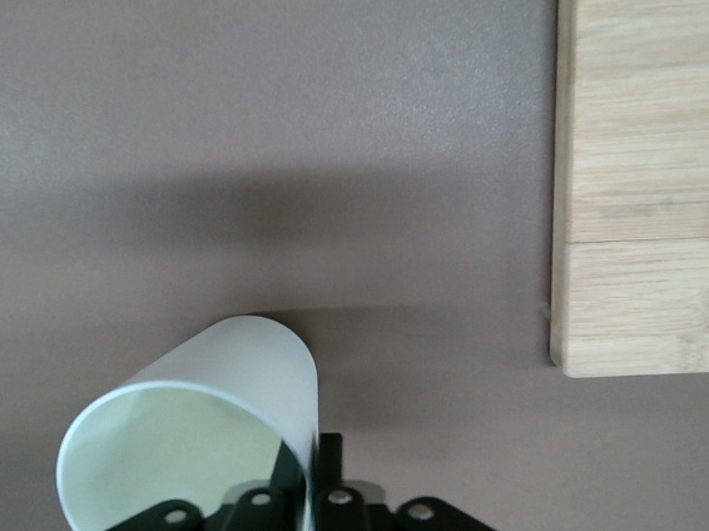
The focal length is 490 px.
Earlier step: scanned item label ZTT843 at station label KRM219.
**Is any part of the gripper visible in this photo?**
Yes, at the bottom edge.

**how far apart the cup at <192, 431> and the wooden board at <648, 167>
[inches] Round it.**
A string stretched from the cup at <192, 431> to the wooden board at <648, 167> would measure 8 inches.

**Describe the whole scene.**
A white cup, seen from above, is at the lower left with black gripper fingers around its rim. A pale wooden board lies at the upper right. Both are over a plain grey-brown surface with soft shadows.

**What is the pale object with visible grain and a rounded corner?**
A wooden board

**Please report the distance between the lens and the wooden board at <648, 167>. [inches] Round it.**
As far as I can tell, the wooden board at <648, 167> is 7 inches from the camera.

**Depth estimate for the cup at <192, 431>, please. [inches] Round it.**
The z-distance from the camera to the cup at <192, 431> is 8 inches.

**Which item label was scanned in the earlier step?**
The item label scanned was ZTT843.

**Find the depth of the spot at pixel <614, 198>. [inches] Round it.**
From the lens, the spot at pixel <614, 198> is about 7 inches away.

